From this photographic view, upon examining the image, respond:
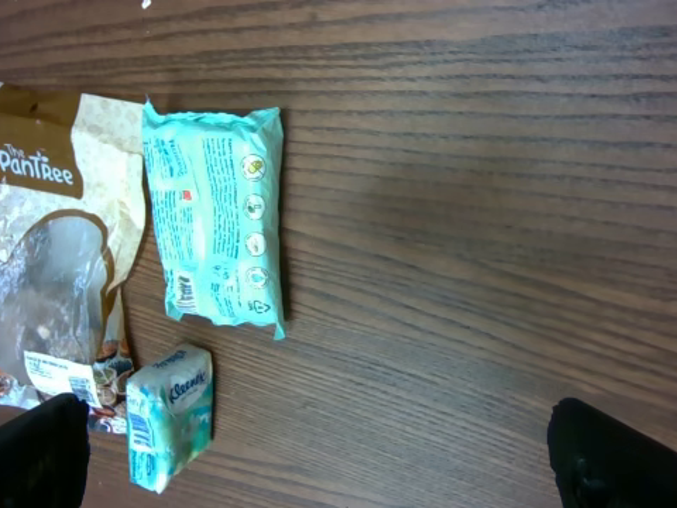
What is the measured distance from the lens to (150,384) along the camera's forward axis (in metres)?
0.248

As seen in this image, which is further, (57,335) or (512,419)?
(57,335)

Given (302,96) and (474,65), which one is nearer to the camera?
(474,65)

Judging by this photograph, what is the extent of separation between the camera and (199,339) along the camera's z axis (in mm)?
292

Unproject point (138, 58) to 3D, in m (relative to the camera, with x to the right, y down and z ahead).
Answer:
(-0.112, -0.110, 0.253)

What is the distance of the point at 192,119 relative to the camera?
227mm

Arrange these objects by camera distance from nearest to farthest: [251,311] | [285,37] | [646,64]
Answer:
[646,64] < [285,37] < [251,311]

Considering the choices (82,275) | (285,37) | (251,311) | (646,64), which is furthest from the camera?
(82,275)

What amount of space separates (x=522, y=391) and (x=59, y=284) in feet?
0.928

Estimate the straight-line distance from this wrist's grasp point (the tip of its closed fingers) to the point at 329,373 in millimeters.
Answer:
179

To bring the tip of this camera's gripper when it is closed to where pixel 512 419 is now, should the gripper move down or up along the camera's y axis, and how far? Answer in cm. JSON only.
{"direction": "down", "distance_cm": 5.4}

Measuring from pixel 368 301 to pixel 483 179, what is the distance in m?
0.087

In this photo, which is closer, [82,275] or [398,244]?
[398,244]

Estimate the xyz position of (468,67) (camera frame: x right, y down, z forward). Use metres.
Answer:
(0.059, -0.085, 0.207)

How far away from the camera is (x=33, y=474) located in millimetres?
76

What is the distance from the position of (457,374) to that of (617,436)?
17.6 centimetres

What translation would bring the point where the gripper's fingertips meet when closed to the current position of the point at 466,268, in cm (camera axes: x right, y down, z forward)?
(6.6, -2.7, 13.6)

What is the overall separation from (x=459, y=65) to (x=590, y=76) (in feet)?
0.181

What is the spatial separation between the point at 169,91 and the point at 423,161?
14.7 cm

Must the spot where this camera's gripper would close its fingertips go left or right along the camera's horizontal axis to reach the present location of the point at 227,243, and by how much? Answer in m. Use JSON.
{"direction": "left", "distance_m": 0.056}

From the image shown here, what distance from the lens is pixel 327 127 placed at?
23.3 centimetres

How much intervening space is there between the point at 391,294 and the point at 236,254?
0.278 ft

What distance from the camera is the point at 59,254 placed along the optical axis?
288 millimetres

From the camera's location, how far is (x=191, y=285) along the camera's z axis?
0.255 meters

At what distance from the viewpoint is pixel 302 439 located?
28.9 centimetres

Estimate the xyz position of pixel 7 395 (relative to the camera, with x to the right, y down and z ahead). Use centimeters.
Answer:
(-24.0, 10.3, 32.4)

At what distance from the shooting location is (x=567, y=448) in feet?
0.291
